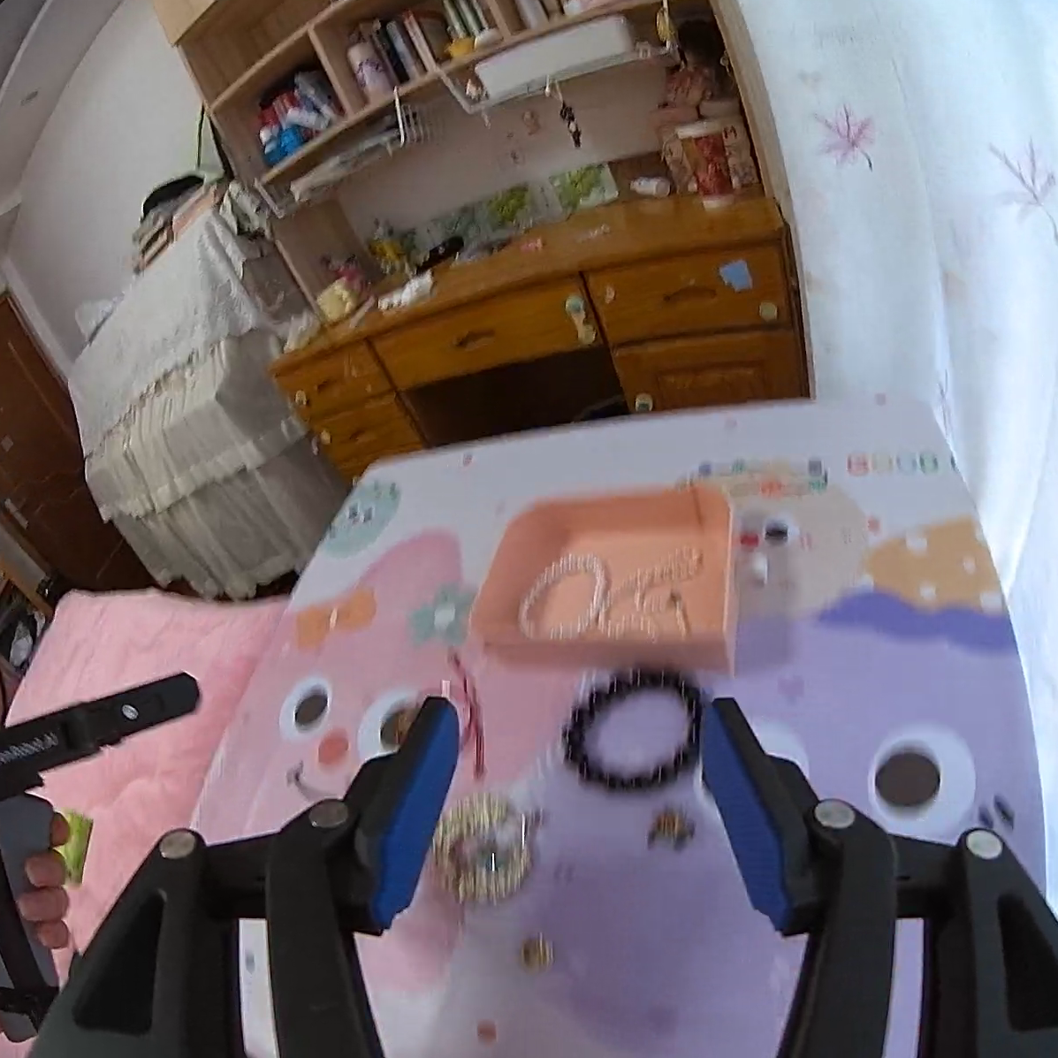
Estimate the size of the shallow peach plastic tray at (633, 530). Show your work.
Actual span ≈ 17.8 cm
Opposite edges: (489, 570), (732, 580)
Apparent span = √((732 − 489)² + (580 − 570)²) = 243 px
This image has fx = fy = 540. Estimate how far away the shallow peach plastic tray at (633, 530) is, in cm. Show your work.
Distance = focal length × actual span ÷ apparent span = 540 × 17.8 ÷ 243 = 39.6 cm
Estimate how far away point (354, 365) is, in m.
1.07
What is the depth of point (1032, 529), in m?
0.23
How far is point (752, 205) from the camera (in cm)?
79.0
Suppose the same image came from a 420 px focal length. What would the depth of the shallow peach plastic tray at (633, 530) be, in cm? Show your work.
Distance = focal length × actual span ÷ apparent span = 420 × 17.8 ÷ 243 = 30.8 cm
